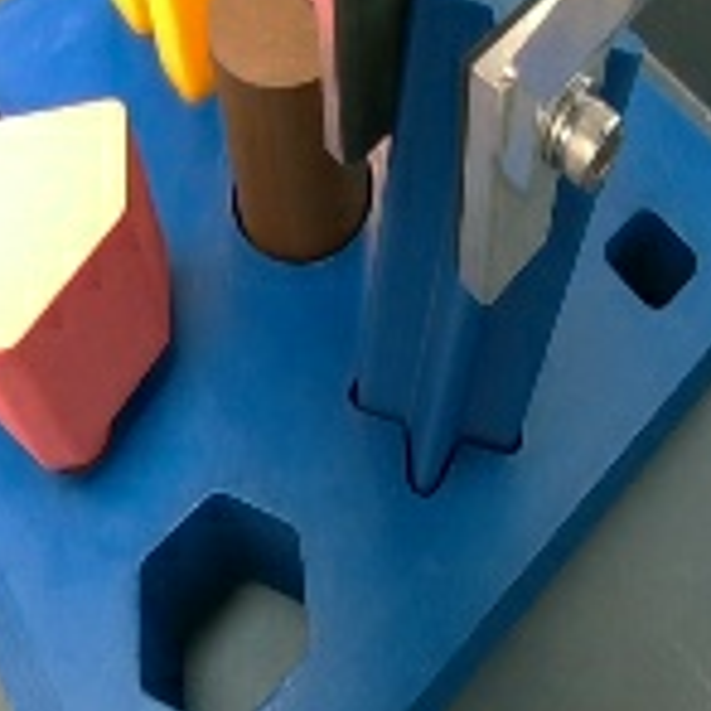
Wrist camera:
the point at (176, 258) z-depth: 225 millimetres.
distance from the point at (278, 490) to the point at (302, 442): 12 millimetres.
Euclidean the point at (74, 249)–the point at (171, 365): 51 millimetres.
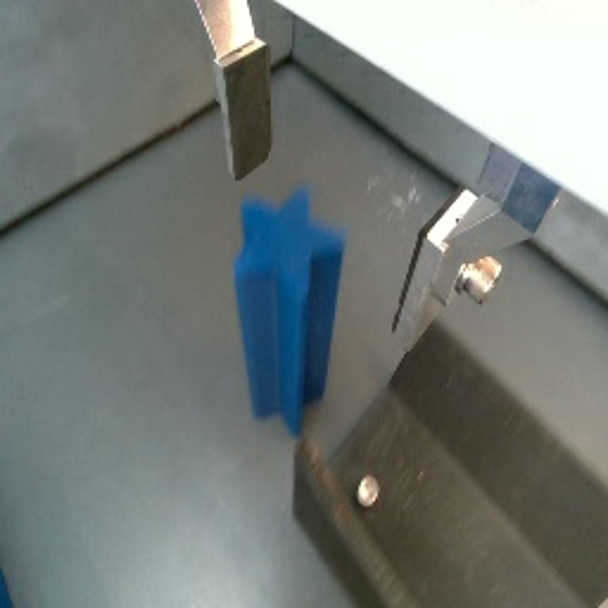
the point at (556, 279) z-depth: 267 millimetres.
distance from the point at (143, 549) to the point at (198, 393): 67 millimetres.
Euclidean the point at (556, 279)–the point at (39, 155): 389 millimetres.
